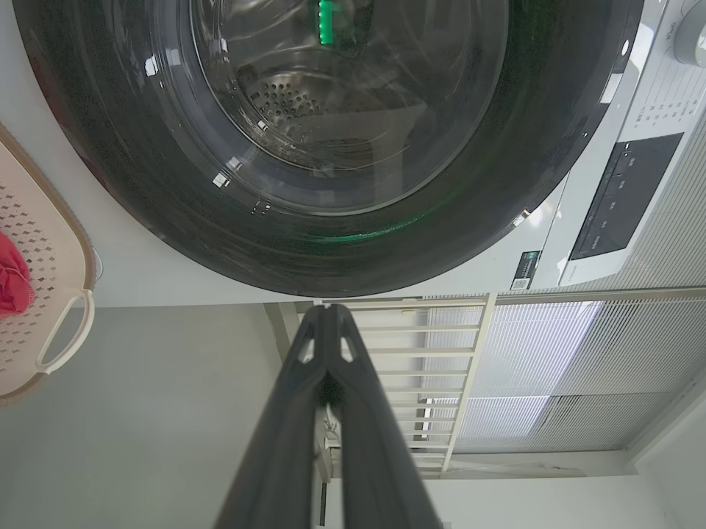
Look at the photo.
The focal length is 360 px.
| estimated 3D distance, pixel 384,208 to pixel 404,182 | 3 cm |
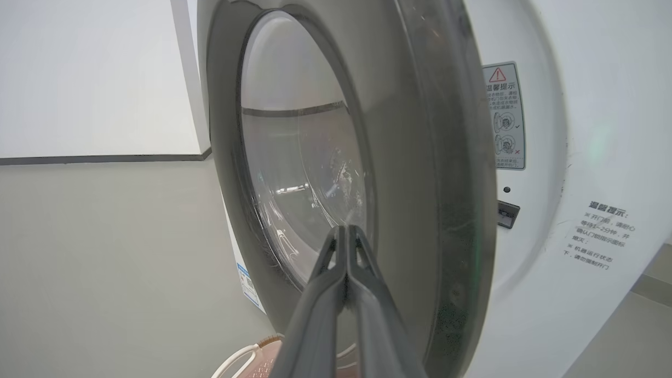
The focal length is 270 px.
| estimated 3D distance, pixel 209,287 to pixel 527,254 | 73 cm |
